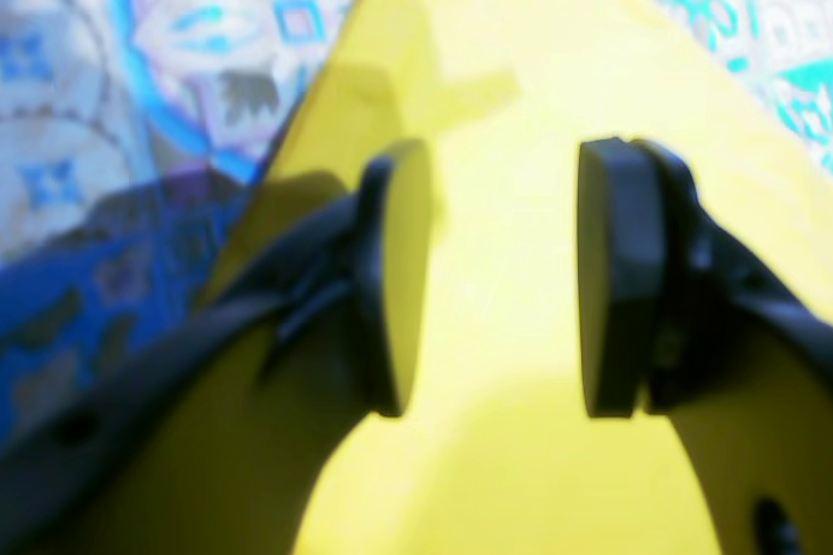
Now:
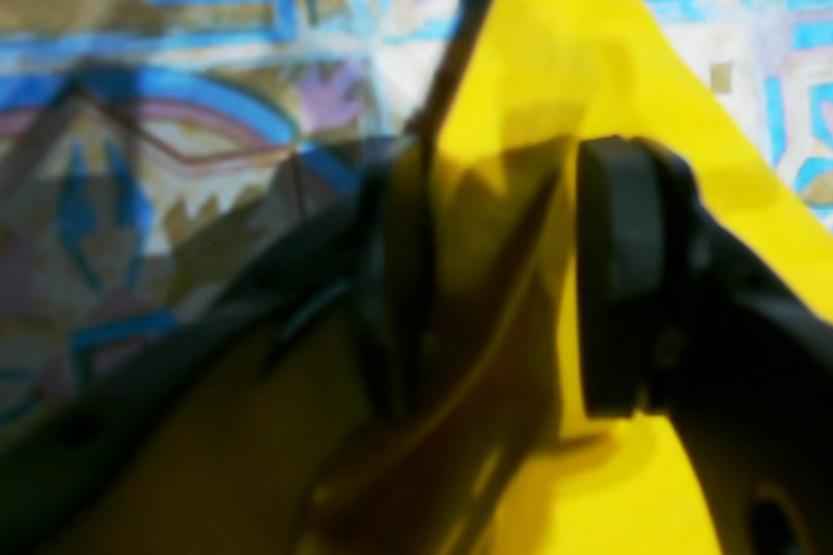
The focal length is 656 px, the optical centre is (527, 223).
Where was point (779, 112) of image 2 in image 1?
out of view
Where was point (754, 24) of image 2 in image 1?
out of view
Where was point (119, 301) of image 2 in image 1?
out of view
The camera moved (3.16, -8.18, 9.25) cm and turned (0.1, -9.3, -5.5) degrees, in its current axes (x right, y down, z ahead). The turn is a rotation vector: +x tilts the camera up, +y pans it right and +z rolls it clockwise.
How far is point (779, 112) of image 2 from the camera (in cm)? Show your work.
In image 1: out of view, so can't triangulate
Depth by eye ~ 16.3 cm
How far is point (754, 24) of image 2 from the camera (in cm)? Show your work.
In image 1: out of view, so can't triangulate
Depth by eye ~ 15.9 cm
